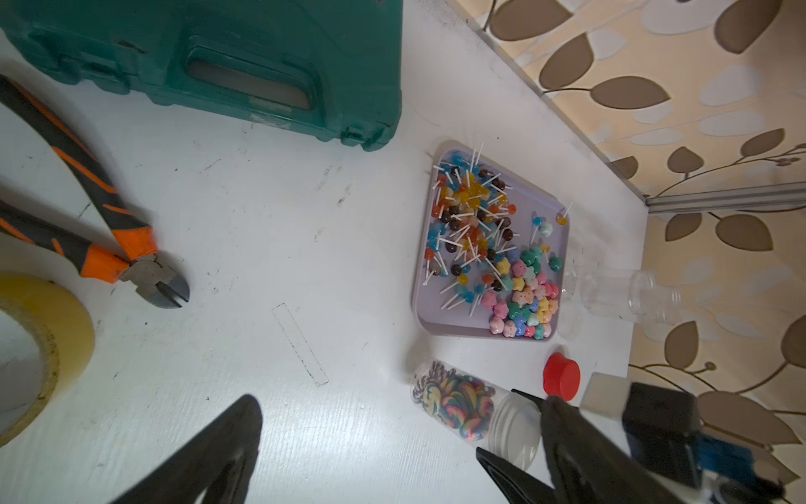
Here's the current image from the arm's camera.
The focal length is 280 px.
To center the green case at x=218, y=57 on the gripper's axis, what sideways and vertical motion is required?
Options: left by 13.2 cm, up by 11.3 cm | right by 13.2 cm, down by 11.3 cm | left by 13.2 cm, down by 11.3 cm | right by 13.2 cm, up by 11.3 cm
left by 13.2 cm, up by 11.3 cm

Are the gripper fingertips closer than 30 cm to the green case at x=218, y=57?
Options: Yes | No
Yes

